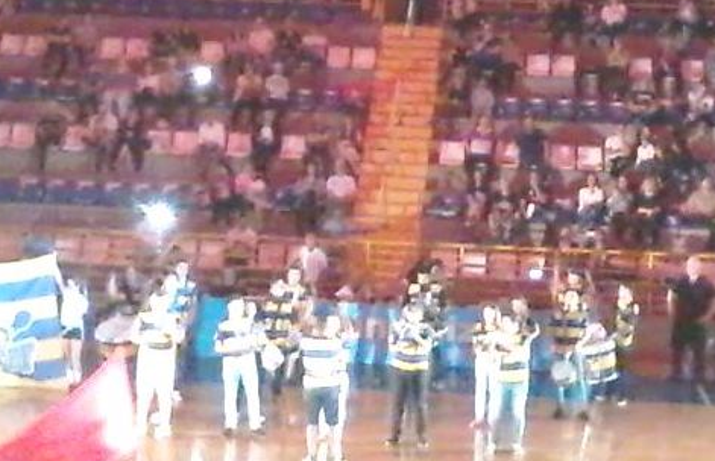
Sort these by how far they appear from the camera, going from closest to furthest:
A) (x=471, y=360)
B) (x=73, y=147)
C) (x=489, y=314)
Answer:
(x=489, y=314) → (x=471, y=360) → (x=73, y=147)

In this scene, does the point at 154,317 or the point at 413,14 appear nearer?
the point at 154,317

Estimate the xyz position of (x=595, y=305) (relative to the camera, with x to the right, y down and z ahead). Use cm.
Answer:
(323, 102, 2538)

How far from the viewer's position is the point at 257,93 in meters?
32.7

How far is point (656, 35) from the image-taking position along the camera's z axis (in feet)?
112

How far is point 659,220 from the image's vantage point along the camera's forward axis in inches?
1149

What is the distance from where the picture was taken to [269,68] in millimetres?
33396

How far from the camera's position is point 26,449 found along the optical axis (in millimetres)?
17083

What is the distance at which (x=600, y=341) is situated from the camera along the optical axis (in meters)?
23.0

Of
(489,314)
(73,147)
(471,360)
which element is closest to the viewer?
(489,314)

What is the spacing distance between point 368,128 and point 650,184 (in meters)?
5.60

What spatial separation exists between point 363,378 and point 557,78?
939 centimetres

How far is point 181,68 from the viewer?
33.4 m

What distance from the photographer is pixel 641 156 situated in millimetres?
30356

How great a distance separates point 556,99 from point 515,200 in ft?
12.2

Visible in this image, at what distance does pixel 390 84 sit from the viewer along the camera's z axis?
111 feet

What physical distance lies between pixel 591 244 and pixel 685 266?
1.55m

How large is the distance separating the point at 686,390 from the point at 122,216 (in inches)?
401

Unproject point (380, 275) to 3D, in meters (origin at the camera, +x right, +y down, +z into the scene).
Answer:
(0.36, 0.70, 29.16)

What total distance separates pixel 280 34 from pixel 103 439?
55.7 ft

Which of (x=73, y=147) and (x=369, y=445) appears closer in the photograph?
(x=369, y=445)

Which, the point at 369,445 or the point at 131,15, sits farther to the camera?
the point at 131,15

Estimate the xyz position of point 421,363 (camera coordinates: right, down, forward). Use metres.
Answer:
(0.72, 1.49, 21.05)
